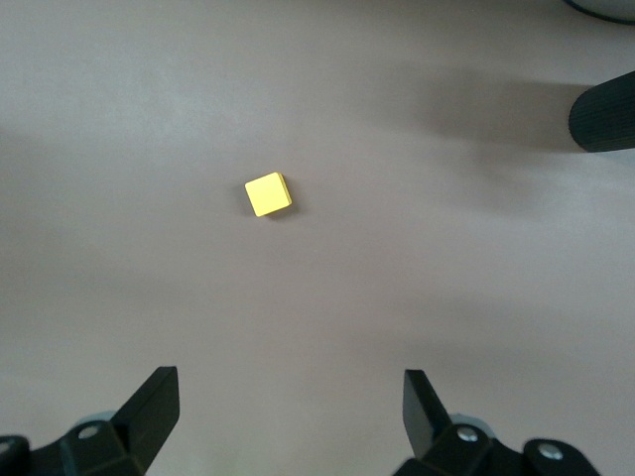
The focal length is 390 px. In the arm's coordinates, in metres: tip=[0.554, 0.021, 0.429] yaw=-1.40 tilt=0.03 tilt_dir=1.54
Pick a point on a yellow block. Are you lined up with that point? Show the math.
Yellow block: at (268, 193)
Going straight down, the gripper lands at: (318, 247)
Gap right in the image ≈ -0.066 m
Gap up in the image ≈ 0.082 m
Image right, in the arm's axes = (cos(yaw), sin(yaw)) = (cos(-1.40), sin(-1.40)) = (0.170, -0.985)
Image up, in the arm's axes = (-sin(yaw), cos(yaw)) = (0.985, 0.170)
Move = gap right × image right + gap up × image up = -0.066 × (0.170, -0.985) + 0.082 × (0.985, 0.170) = (0.070, 0.079) m
New position = tip + move = (0.554, 0.021) + (0.070, 0.079) = (0.624, 0.100) m
Distance to move = √(0.070² + 0.079²) = 0.106 m
Lined up (within 0.02 m)? 0.106 ≥ 0.02, so no
